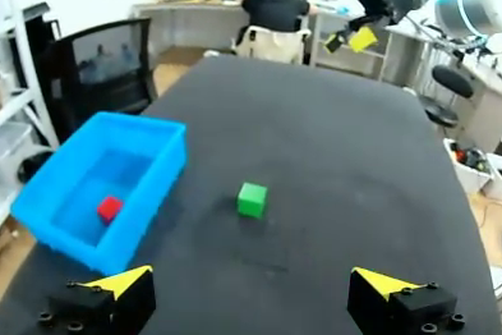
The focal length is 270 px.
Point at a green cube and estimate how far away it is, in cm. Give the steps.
Location: (253, 194)
Opposite edges: (249, 217), (253, 184)
Span in pixels = √((253 − 249)² + (217 − 184)²) = 33 px
Actual span ≈ 4.3 cm
Distance = focal length × actual span / span in pixels = 270 × 4.3 / 33 = 35.2 cm
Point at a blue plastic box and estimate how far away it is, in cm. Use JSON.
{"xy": [128, 159], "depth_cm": 41.6}
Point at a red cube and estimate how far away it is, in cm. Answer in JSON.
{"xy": [107, 210], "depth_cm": 30.2}
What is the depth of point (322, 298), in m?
0.272
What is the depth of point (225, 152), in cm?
45.1
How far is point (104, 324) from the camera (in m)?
0.064
